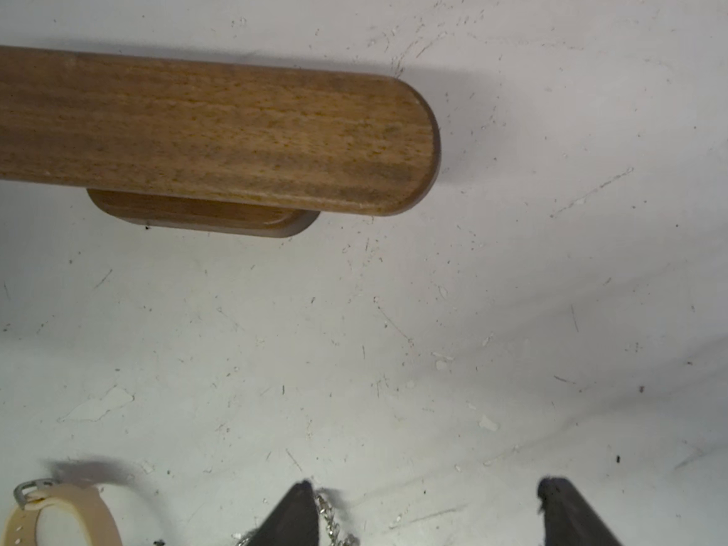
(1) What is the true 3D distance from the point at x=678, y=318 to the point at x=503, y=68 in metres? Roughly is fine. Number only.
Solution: 0.16
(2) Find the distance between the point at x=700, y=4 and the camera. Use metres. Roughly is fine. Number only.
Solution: 0.23
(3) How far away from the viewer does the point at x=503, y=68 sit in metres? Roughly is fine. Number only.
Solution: 0.24
